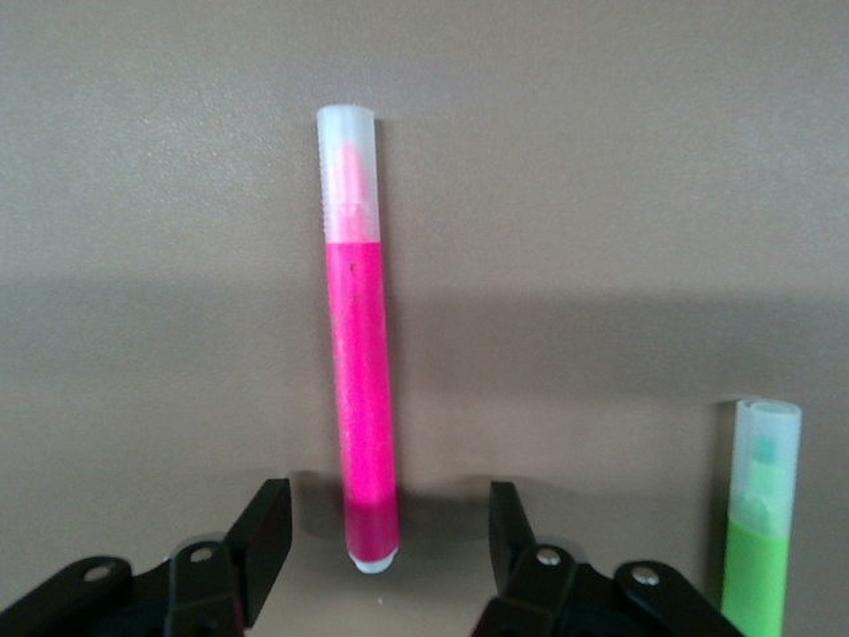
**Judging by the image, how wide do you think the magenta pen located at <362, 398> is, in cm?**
1.5

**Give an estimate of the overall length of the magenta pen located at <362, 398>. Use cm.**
13.1

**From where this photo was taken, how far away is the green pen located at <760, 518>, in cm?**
14.3

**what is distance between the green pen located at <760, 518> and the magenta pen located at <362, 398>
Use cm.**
11.7

